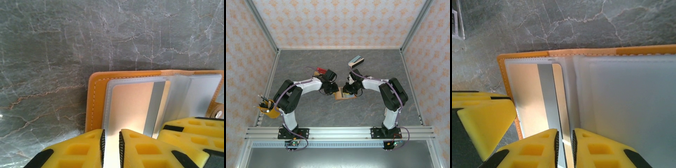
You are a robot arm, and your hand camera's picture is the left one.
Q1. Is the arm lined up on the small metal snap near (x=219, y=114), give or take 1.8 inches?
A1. Nope

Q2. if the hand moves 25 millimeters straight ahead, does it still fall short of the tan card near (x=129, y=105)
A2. Nope

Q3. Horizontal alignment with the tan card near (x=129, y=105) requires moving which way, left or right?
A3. Right

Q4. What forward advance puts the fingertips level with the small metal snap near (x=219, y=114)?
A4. 48 millimeters

